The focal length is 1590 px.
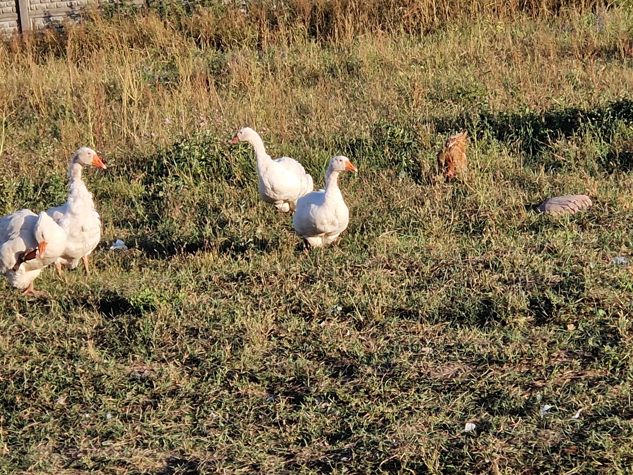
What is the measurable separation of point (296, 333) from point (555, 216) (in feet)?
11.3

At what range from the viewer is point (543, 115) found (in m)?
17.1

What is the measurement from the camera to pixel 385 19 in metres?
24.5

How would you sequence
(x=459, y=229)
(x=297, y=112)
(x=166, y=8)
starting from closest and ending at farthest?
1. (x=459, y=229)
2. (x=297, y=112)
3. (x=166, y=8)

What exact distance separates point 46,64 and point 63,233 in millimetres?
12594

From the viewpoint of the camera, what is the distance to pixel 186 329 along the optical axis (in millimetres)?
10969

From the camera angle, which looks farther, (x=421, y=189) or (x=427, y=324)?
(x=421, y=189)

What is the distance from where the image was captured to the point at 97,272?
13.5 m

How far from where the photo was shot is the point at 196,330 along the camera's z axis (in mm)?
10945

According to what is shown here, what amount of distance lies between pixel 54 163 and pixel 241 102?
9.88 ft

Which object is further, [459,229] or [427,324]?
[459,229]

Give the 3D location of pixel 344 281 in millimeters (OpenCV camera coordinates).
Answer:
(212, 330, 11836)

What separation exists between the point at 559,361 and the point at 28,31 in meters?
21.1

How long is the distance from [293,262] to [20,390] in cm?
355

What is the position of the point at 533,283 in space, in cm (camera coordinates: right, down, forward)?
(151, 32, 1108)

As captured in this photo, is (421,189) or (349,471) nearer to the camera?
(349,471)

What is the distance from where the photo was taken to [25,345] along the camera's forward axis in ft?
35.7

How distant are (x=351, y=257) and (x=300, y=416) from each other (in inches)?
153

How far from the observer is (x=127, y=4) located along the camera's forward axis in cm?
2997

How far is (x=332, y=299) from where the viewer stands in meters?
11.3

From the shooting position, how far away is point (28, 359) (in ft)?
34.6

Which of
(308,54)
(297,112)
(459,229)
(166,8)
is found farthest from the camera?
(166,8)

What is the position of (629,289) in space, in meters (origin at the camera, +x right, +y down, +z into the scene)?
(2.08, 0.35, 10.59)
